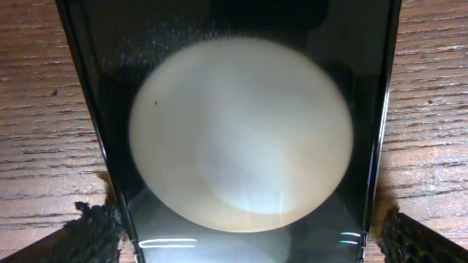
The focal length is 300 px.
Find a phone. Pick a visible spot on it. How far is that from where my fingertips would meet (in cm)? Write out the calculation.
Where the fingertips would meet: pixel (254, 226), depth: about 9.5 cm
Phone: pixel (148, 3), depth: about 6.5 cm
Forward = object depth - fingertip depth = 6.5 - 9.5 = -3.0 cm
Right of the fingertips: about -2.2 cm
Down from the fingertips: about -5.9 cm
Straight-line distance = sqrt(forward^2 + right^2 + down^2) = sqrt((-3.0)^2 + (-2.2)^2 + (-5.9)^2) = 7.0 cm
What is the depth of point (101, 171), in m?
0.087
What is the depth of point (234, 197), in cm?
8.3
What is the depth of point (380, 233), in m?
0.095
